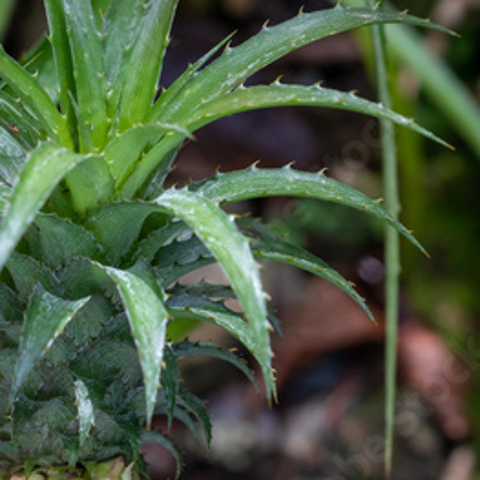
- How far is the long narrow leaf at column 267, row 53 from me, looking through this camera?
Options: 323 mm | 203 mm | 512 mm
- 512 mm
